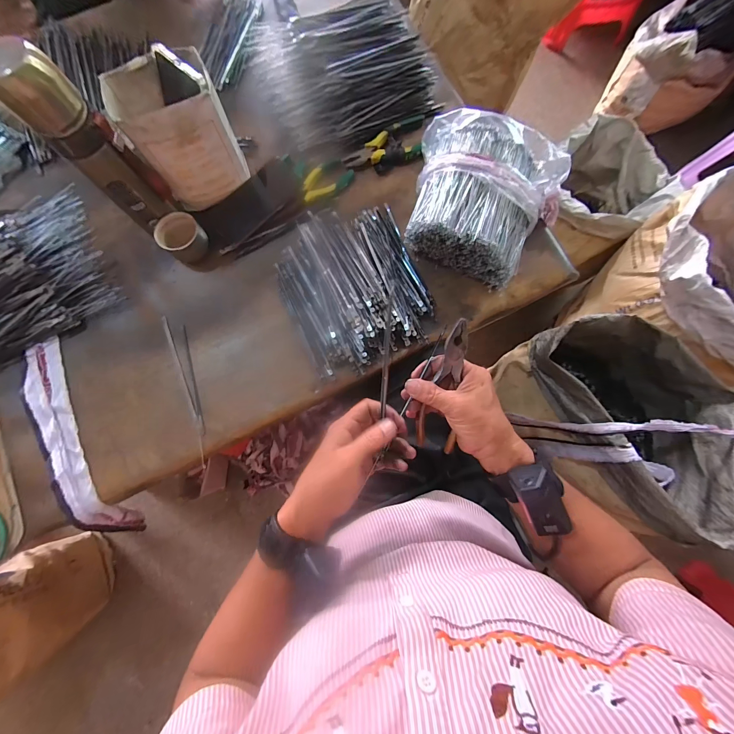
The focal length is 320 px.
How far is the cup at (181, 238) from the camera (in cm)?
49.3
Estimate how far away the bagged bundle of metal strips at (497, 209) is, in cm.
46.9
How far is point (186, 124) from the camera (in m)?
0.402
